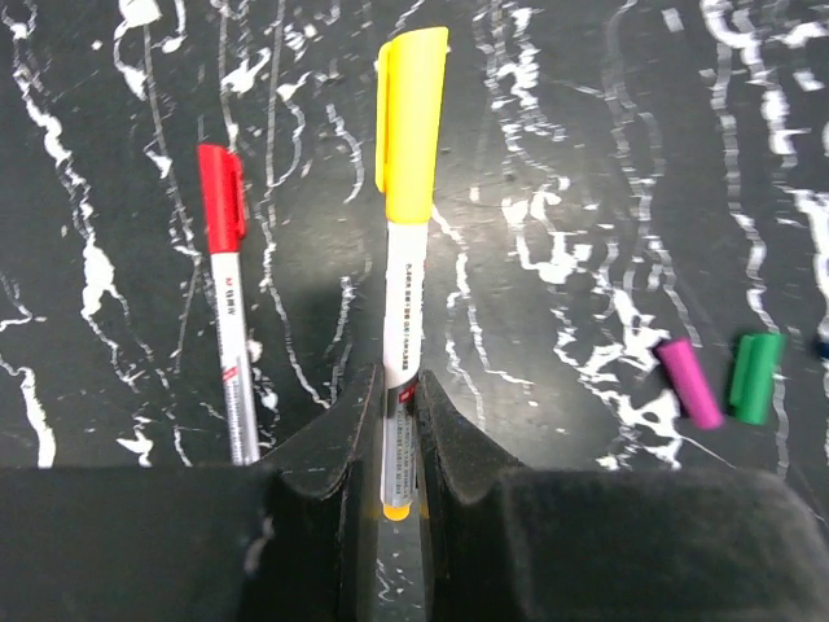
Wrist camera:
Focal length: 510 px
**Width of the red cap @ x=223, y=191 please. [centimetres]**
approximately 1.5 centimetres

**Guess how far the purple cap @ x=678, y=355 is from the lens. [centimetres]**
approximately 21.5 centimetres

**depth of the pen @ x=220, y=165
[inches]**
approximately 7.6 inches

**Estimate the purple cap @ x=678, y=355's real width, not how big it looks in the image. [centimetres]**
approximately 1.3 centimetres

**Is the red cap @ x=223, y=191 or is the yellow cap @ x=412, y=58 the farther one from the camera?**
the red cap

